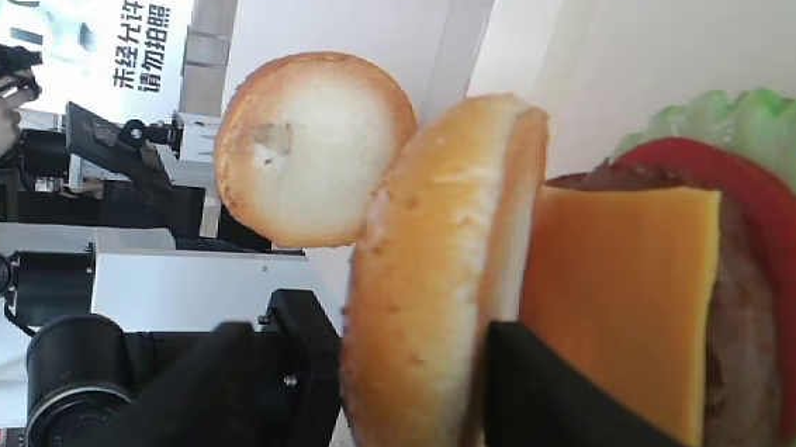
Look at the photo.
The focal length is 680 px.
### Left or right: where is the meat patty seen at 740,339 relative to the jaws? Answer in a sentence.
I'm going with right.

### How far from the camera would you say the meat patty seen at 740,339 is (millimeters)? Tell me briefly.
Estimated at 129 millimetres.

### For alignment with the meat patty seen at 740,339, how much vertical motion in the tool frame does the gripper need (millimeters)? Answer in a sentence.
It's 1 millimetre up.

